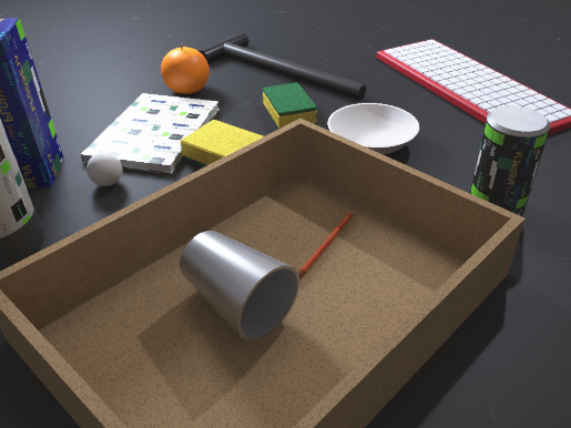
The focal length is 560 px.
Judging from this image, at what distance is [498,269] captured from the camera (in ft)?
1.796

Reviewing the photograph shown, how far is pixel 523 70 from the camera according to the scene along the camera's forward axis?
99.2cm

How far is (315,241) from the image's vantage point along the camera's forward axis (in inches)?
24.79

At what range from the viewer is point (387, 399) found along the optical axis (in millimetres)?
462

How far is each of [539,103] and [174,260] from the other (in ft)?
1.984

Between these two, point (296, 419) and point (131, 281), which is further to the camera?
point (131, 281)

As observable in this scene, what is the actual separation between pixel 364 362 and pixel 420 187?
0.834 feet

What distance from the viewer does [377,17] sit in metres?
1.223

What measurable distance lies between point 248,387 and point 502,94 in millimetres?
643

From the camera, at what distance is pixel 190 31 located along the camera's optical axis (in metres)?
1.168

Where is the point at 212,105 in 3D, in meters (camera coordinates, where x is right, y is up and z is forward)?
(-0.112, 0.166, 0.874)

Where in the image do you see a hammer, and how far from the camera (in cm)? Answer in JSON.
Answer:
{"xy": [281, 65], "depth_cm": 97.4}

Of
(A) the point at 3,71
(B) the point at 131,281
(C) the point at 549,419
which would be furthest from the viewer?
(A) the point at 3,71

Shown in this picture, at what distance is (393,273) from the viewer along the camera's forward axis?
0.585m

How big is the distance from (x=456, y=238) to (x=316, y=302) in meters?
0.171

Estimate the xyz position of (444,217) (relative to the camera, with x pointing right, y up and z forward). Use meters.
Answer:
(0.171, -0.004, 0.599)

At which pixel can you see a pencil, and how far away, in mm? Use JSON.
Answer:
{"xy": [325, 244], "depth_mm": 615}

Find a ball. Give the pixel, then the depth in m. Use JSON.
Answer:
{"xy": [104, 169], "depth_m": 0.702}

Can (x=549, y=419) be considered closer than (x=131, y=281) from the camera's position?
Yes

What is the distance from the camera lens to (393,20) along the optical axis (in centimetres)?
120.5
